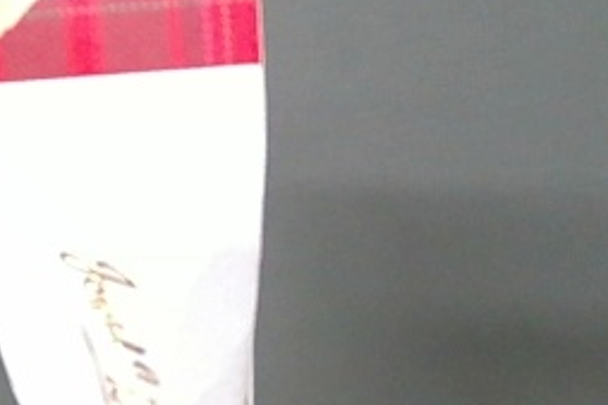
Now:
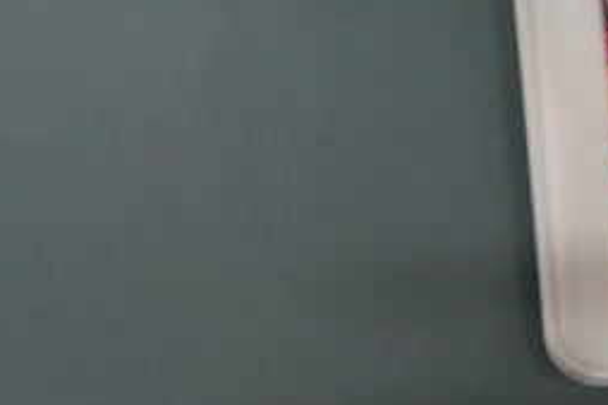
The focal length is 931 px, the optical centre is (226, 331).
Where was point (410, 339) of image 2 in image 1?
out of view
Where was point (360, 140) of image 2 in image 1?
out of view
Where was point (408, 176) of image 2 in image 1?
out of view
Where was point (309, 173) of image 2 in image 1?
out of view
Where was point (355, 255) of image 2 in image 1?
out of view
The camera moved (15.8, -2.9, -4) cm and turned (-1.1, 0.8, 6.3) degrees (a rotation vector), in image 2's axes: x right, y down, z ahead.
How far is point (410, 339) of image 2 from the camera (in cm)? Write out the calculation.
Match in image 1: out of view, so can't triangulate
Depth ≈ 52.8 cm
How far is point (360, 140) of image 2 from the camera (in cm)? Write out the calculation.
Match in image 1: out of view, so can't triangulate
Depth ≈ 50.3 cm
